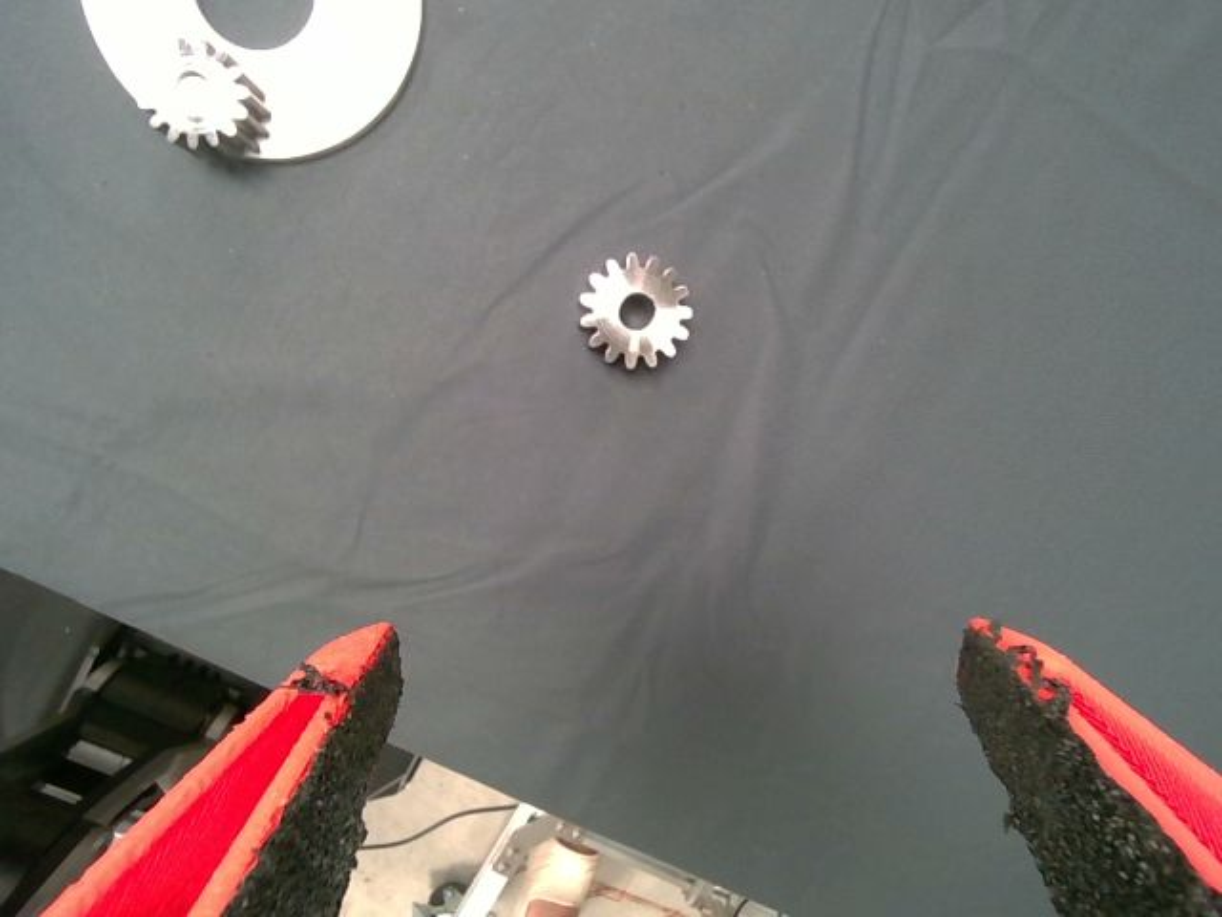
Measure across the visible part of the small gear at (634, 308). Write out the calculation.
Physical size ≈ 4.7 cm
Opposite edges: (616, 263), (656, 362)
Size in the image = √((656 - 616)² + (362 - 263)²) = 107 px
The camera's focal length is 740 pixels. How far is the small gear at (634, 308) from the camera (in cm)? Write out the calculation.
Distance from the camera = focal length · physical size / size in the image = 740 · 4.7 / 107 = 32.5 cm
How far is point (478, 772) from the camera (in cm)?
37.3
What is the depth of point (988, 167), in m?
0.360
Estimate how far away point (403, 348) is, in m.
0.341
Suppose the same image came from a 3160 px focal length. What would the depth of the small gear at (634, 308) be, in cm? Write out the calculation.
Distance from the camera = focal length · physical size / size in the image = 3160 · 4.7 / 107 = 138.8 cm
